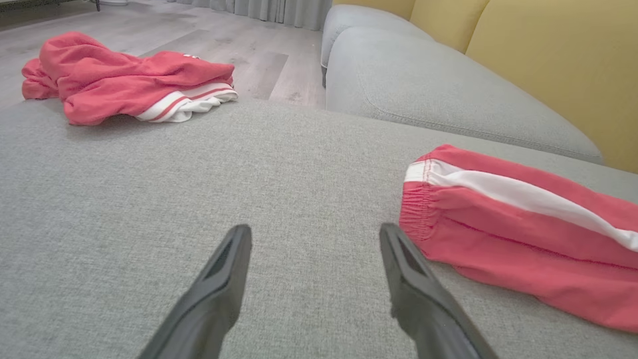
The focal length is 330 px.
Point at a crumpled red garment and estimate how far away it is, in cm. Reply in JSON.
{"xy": [127, 80], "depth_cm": 30.5}
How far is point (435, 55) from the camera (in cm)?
104.7
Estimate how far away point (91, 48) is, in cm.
32.8
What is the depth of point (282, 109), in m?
0.41
